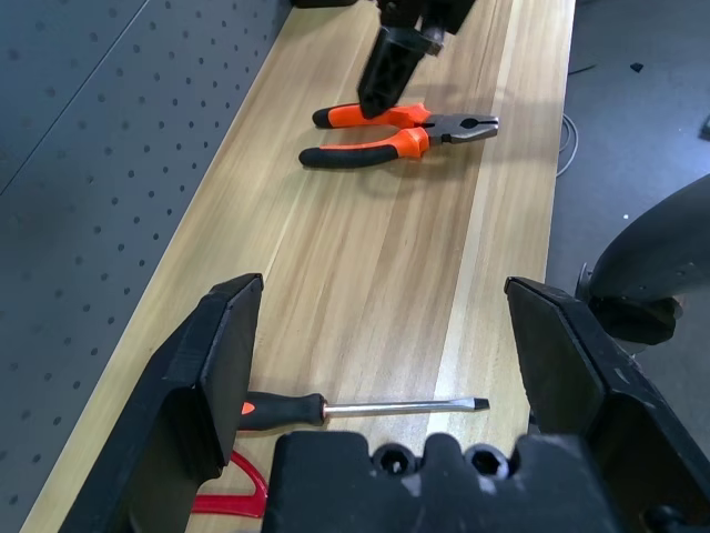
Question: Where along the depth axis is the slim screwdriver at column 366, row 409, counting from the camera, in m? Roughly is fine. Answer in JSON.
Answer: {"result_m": 0.26}

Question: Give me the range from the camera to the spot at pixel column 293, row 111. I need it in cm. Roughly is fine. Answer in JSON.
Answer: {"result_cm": 40}

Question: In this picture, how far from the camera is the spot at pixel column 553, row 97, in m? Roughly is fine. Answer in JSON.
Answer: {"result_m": 0.34}

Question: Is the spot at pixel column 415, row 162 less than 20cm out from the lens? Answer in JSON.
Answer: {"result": false}

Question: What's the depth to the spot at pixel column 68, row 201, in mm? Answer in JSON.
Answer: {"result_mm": 277}

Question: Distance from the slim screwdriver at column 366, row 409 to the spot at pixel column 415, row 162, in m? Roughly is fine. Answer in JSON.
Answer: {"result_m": 0.19}

